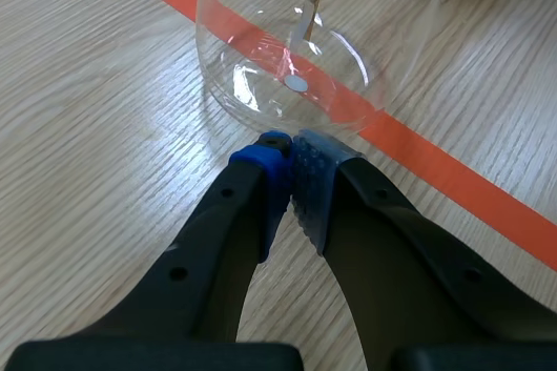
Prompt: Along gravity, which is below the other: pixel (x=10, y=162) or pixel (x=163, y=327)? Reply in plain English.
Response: The one that's lower is pixel (x=10, y=162).

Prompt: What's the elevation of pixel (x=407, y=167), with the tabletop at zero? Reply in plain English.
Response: Pixel (x=407, y=167) is 0.0 in above the tabletop.

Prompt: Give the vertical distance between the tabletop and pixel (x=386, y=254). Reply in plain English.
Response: Pixel (x=386, y=254) is 2.5 in above the tabletop.

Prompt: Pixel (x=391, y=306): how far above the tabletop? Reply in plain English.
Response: Pixel (x=391, y=306) is 2.2 in above the tabletop.

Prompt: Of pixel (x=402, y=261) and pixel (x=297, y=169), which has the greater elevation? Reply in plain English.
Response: Of pixel (x=402, y=261) and pixel (x=297, y=169), pixel (x=402, y=261) is higher.

